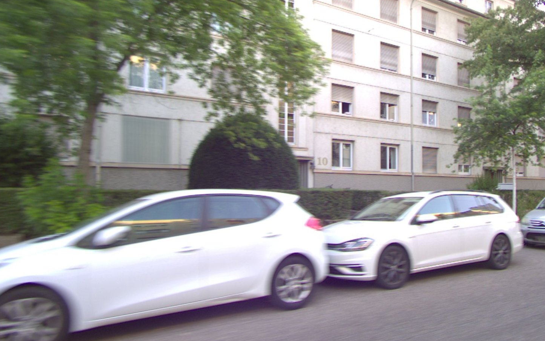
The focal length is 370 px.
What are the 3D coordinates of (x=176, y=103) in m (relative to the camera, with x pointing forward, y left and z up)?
(17.18, 4.23, 2.88)

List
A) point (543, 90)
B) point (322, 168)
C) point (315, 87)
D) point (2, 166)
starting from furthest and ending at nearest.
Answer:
point (322, 168), point (543, 90), point (2, 166), point (315, 87)

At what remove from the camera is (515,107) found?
1366cm

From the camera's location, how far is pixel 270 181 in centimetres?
1203

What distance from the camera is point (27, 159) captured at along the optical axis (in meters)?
10.6

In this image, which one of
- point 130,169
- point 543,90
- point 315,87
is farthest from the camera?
point 130,169

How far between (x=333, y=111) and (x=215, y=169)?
10913 mm

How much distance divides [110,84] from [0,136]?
5538 mm

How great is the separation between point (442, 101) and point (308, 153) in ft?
37.1

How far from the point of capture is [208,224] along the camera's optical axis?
4.27 meters

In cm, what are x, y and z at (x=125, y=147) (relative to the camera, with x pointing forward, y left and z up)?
(1654, 622, 93)

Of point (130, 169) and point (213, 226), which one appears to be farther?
point (130, 169)

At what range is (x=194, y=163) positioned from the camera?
1275 centimetres

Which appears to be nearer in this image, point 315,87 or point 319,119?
point 315,87

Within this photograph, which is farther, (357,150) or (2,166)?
(357,150)

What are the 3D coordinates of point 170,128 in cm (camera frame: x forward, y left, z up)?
(1704, 447, 179)

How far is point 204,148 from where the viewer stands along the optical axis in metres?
12.5

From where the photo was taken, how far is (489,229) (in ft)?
20.8

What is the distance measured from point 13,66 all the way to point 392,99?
20.8m

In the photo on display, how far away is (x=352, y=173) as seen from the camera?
2118cm

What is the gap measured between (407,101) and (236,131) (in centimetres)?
1657

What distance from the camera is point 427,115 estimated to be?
80.0 ft

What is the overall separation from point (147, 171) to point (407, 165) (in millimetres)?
15446
